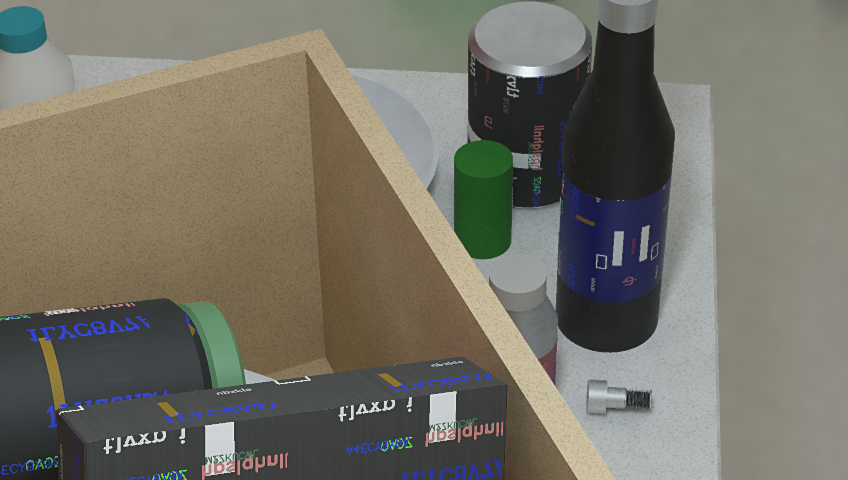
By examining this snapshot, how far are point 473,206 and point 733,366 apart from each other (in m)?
1.033

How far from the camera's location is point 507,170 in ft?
3.784

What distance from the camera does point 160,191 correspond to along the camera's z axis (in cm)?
100.2

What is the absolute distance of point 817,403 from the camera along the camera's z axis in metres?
2.097

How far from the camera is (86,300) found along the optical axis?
102.9cm

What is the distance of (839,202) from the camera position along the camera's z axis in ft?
7.669

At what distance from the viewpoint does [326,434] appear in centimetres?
76.4

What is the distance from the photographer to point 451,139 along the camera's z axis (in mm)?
1277

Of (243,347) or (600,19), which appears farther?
(243,347)

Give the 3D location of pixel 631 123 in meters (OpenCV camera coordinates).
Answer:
(0.108, -0.061, 1.030)

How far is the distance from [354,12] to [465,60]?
18.3 centimetres

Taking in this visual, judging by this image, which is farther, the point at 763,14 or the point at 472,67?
the point at 763,14

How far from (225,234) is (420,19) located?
5.296 feet

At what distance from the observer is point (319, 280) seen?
42.80 inches

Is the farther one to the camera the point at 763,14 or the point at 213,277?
the point at 763,14

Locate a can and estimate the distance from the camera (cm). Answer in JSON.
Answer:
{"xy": [527, 90], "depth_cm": 115.8}

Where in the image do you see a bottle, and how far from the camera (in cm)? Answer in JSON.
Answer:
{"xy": [615, 188], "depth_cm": 104.9}

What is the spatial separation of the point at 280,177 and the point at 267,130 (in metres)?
0.033

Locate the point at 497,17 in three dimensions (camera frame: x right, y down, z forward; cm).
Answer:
(4.4, -13.4, 118.8)
